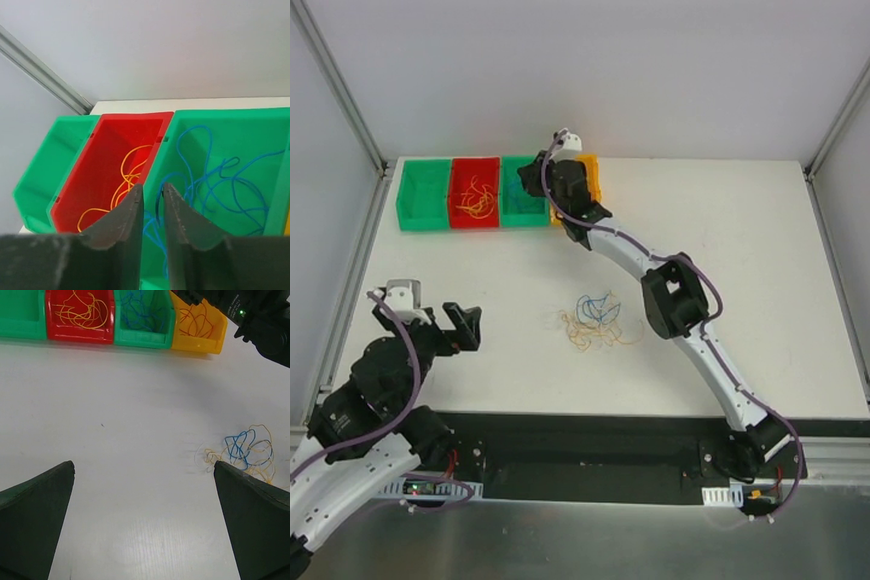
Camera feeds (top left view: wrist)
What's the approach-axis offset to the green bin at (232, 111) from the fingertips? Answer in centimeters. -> 8.6 centimeters
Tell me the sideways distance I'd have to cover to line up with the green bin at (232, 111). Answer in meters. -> Right by 0.067 meters
